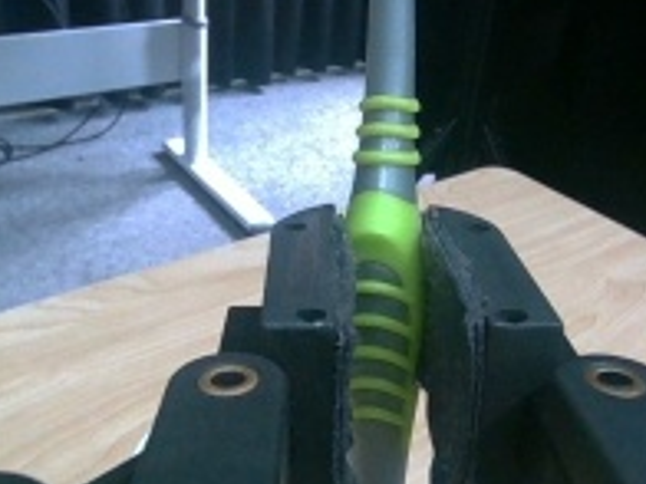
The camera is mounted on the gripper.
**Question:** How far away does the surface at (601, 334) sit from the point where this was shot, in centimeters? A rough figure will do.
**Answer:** About 45 cm

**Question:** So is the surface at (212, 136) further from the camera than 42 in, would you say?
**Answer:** Yes

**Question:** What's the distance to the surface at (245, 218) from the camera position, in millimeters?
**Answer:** About 1695 mm

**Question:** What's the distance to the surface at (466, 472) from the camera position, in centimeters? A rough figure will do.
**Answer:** About 8 cm

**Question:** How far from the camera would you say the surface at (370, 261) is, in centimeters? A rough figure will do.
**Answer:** About 10 cm

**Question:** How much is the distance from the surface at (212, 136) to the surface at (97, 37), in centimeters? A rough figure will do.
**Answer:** About 57 cm

